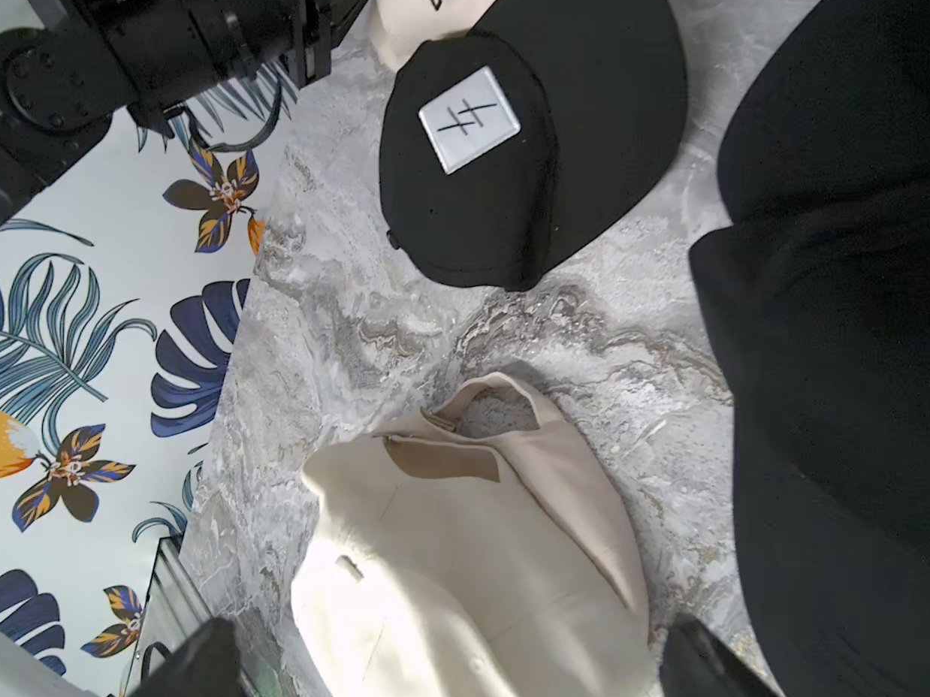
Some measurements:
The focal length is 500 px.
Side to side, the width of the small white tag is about 51 mm.
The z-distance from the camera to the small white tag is 306 mm.
